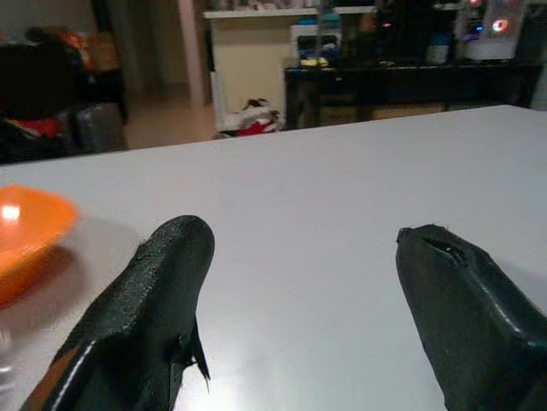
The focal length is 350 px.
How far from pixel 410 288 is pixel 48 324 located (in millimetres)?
281

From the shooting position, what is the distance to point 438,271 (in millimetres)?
79

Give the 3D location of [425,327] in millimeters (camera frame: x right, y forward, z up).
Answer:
(35, 81, -28)

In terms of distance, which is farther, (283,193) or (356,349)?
(283,193)

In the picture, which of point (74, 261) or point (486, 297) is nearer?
point (486, 297)

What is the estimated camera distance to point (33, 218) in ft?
1.117

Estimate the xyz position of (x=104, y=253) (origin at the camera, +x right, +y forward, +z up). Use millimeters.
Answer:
(-168, 345, -44)

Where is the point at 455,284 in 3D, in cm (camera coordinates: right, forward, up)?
(3.8, 7.3, -1.6)

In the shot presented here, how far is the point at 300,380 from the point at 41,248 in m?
0.218

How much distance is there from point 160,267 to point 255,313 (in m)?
0.206

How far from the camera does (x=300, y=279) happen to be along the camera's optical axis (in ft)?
0.985

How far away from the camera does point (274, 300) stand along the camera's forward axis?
0.908 feet

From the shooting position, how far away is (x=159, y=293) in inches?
2.60

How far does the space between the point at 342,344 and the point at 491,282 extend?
18.6 cm

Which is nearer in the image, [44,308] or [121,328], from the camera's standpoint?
[121,328]

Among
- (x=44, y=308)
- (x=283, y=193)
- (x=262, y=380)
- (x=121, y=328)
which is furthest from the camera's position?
(x=283, y=193)

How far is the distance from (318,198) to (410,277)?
0.351 metres

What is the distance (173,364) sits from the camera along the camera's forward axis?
73 mm

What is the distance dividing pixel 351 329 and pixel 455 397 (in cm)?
18.3

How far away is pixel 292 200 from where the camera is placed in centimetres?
43.6

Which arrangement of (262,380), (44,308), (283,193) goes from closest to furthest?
(262,380)
(44,308)
(283,193)

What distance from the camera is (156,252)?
0.247ft

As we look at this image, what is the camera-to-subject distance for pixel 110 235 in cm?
37.4
